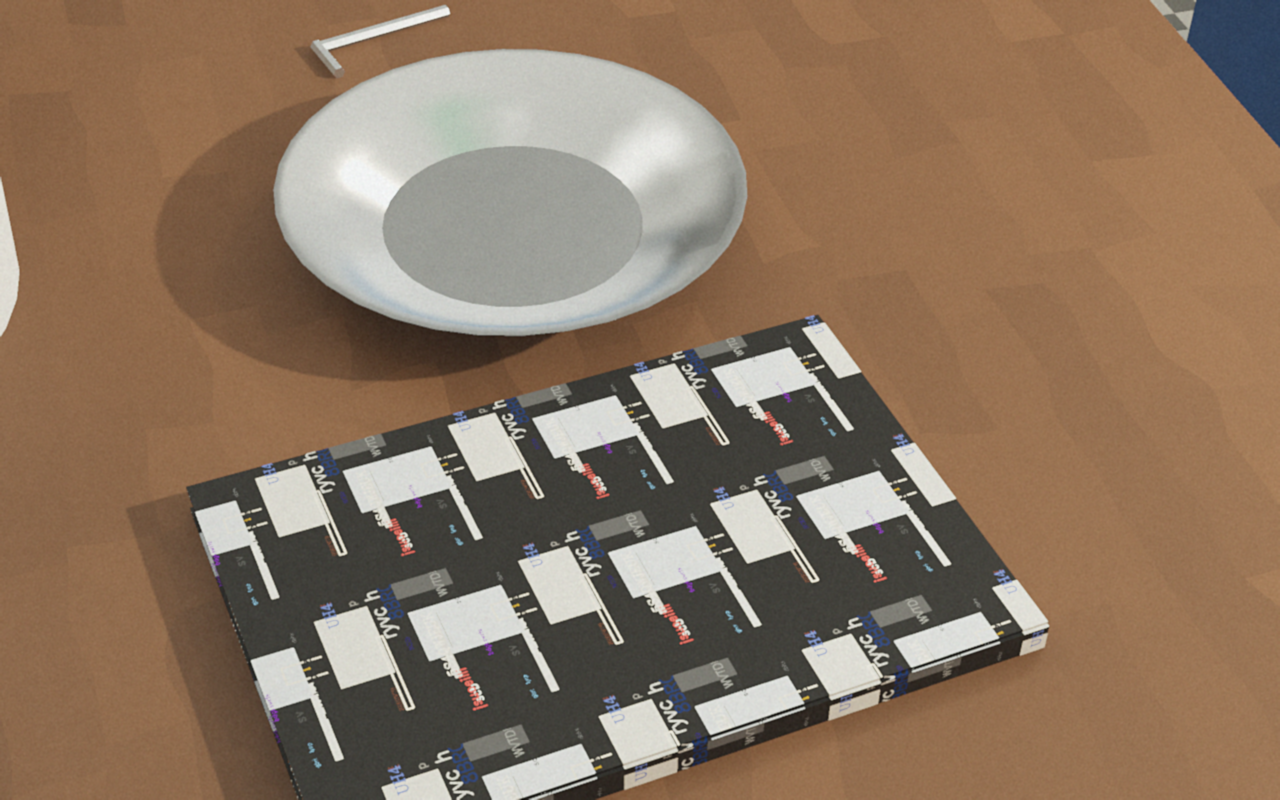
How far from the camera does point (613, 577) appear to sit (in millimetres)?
572

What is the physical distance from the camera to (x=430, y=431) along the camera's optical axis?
61.3 centimetres

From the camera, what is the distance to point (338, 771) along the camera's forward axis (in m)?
0.52

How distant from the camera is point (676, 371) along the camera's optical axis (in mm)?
634

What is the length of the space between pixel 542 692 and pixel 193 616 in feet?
0.34

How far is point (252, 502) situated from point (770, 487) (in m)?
0.15

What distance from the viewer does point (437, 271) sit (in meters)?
0.68

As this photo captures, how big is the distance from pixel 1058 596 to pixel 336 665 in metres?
0.20

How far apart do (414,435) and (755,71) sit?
236 mm

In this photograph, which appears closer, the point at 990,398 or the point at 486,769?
the point at 486,769

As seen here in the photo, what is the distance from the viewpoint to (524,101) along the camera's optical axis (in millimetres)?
734

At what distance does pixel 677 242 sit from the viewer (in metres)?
0.68

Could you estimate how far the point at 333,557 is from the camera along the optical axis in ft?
1.89

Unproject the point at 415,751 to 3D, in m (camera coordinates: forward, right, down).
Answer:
(0.527, -0.057, 0.090)

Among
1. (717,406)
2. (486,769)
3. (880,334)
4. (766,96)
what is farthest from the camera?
(766,96)

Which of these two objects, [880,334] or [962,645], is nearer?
[962,645]

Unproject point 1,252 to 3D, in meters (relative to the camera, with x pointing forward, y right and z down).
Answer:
(0.650, -0.201, -0.046)
